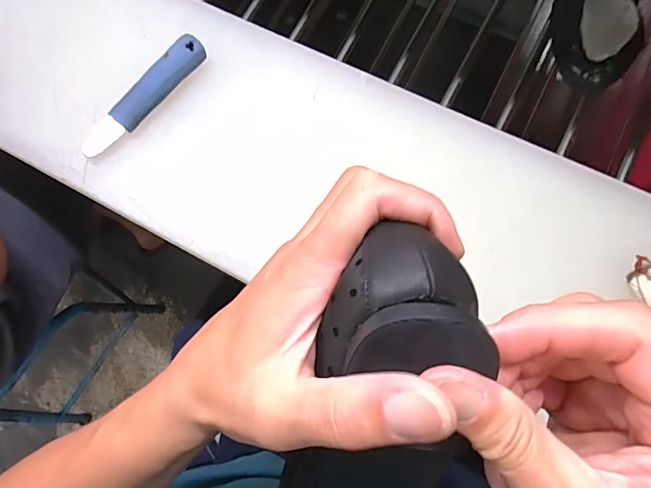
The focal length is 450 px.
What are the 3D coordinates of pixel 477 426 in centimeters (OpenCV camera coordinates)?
(5.0, 6.2, 16.3)

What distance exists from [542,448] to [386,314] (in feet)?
0.22

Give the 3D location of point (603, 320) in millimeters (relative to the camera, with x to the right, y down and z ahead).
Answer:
(92, 25, 164)

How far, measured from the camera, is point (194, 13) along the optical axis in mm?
460

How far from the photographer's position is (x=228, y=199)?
0.42 meters

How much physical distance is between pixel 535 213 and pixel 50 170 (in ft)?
1.48

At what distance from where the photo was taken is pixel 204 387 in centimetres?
20.2

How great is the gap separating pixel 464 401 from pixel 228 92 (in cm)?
37.6

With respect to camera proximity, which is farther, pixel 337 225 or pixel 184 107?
pixel 184 107

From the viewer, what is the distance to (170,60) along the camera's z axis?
0.42 meters

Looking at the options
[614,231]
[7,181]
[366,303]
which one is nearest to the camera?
[366,303]

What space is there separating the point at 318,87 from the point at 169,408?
34.0cm

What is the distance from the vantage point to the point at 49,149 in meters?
0.41

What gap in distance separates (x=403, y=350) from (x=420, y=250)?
0.04m

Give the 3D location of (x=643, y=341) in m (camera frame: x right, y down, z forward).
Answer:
(0.101, 0.031, 0.160)

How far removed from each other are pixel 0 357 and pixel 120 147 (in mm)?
332

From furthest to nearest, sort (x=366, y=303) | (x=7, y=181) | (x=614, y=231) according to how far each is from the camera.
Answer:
(x=7, y=181), (x=614, y=231), (x=366, y=303)

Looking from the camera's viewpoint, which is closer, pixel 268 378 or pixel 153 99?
pixel 268 378

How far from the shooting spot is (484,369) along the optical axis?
6.71 inches

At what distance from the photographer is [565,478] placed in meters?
0.16

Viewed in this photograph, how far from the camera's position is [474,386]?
0.16 metres

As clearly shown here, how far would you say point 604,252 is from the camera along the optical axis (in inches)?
16.41
